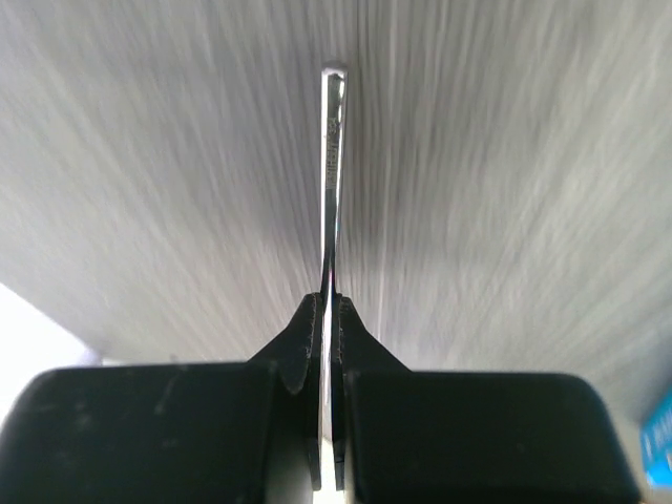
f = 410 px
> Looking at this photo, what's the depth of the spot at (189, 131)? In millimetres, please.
122 mm
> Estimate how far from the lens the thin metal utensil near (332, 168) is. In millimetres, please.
112 mm
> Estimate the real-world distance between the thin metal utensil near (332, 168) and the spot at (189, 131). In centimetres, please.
4.6 cm
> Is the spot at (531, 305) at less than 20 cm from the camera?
yep
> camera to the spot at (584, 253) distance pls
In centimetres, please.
11.4 cm
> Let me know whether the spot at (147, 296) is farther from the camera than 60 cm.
nope
